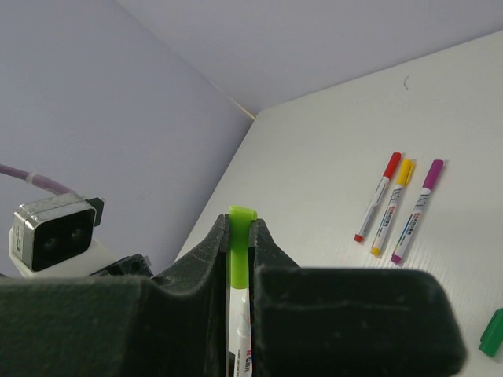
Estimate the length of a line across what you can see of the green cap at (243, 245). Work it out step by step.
Real size: about 3.7 cm
Opposite edges: (243, 207), (243, 288)
Size in the image = 288 - 207 = 81 px
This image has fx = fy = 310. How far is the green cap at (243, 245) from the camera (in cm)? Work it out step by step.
Distance = focal length * real size / size in the image = 310 * 3.7 / 81 = 14.2 cm
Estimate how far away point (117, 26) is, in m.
0.76
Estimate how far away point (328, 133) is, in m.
0.60
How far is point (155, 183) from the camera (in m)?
0.81
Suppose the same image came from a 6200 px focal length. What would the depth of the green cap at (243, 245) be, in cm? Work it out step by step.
Distance = focal length * real size / size in the image = 6200 * 3.7 / 81 = 283.2 cm
